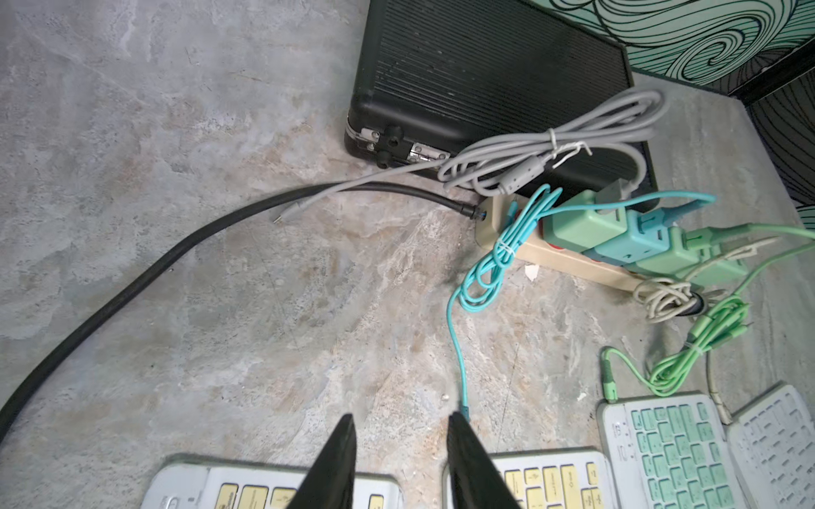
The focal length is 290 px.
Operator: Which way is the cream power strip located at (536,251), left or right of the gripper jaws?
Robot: right
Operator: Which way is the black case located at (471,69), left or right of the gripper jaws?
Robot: right
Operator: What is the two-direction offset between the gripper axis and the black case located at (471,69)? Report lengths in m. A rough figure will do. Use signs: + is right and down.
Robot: 0.06, -0.11
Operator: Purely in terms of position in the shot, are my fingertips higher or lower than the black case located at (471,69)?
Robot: lower
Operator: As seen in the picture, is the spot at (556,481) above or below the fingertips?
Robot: below
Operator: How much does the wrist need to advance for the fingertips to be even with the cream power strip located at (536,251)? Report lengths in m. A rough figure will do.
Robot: 0.17
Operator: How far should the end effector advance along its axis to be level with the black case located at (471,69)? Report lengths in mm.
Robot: 225
